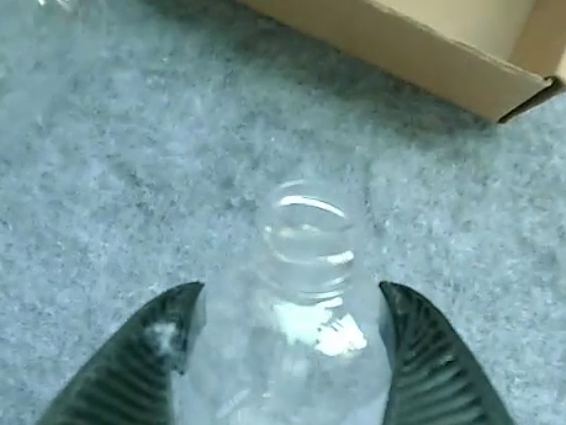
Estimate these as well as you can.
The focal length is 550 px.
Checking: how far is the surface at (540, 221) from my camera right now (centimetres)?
19.6 centimetres.
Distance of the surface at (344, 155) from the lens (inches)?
7.6 inches.
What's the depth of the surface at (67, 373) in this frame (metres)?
0.178 metres.
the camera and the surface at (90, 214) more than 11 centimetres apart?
Yes.
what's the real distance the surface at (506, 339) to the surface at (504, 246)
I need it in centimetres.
3.2 centimetres.
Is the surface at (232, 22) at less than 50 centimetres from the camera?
Yes.
